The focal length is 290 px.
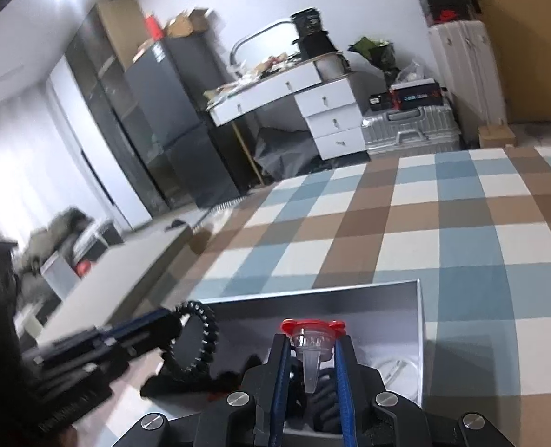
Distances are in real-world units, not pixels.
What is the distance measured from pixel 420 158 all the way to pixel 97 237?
1755mm

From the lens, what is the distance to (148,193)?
2.698 meters

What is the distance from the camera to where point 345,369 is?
3.33 inches

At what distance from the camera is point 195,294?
1.249 ft

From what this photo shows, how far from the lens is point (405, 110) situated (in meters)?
1.196

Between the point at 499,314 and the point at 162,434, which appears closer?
the point at 162,434

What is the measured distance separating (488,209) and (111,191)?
337.2 centimetres

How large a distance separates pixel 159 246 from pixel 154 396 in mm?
361

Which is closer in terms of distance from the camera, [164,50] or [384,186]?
[384,186]

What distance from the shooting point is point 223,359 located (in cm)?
23.4

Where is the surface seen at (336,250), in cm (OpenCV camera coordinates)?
(7.0, 3.0, 32.2)

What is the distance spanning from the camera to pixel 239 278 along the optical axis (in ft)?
1.199

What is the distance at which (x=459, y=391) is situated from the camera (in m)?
0.131

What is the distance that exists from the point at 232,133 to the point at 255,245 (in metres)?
1.867

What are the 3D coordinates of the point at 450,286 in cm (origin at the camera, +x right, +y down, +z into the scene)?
(14.7, 4.9, 20.6)

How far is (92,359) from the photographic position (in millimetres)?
120

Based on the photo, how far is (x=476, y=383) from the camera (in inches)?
5.03

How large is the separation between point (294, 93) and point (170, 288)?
148.2 centimetres

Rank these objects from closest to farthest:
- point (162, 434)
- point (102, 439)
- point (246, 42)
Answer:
point (162, 434)
point (102, 439)
point (246, 42)

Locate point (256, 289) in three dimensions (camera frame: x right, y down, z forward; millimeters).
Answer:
(-22, 76, 328)

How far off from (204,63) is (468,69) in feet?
6.012

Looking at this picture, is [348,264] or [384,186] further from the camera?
[384,186]

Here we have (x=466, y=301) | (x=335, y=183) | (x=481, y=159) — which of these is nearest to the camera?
(x=466, y=301)
